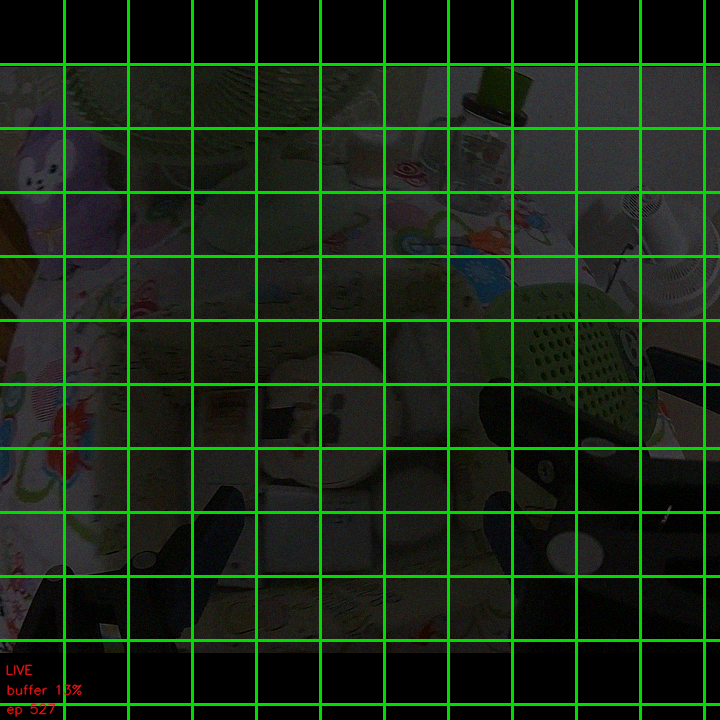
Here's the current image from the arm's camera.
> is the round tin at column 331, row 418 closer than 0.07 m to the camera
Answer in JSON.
{"result": false}
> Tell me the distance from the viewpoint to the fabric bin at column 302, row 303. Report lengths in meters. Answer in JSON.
{"result_m": 0.168}
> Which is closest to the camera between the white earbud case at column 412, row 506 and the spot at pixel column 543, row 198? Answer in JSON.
{"result": "white earbud case at column 412, row 506"}
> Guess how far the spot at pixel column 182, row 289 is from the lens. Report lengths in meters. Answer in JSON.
{"result_m": 0.285}
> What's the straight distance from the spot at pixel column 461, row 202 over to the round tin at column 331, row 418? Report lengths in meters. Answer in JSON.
{"result_m": 0.317}
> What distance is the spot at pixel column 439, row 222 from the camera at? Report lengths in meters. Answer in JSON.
{"result_m": 0.356}
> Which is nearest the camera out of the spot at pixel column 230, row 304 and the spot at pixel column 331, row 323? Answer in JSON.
{"result": "spot at pixel column 230, row 304"}
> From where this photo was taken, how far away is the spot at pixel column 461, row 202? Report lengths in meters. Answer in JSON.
{"result_m": 0.361}
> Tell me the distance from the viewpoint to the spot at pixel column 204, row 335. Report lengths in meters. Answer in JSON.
{"result_m": 0.164}
